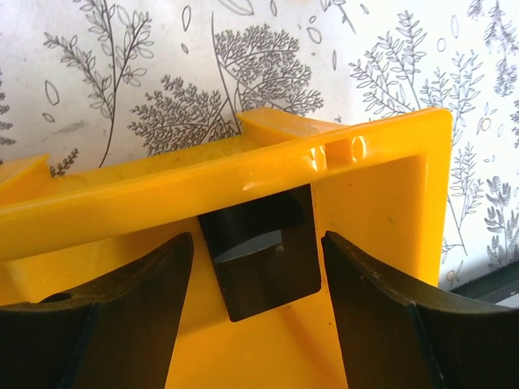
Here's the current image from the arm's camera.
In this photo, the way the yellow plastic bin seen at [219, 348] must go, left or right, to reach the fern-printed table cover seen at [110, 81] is left.
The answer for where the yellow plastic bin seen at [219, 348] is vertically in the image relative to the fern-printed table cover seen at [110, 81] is down.
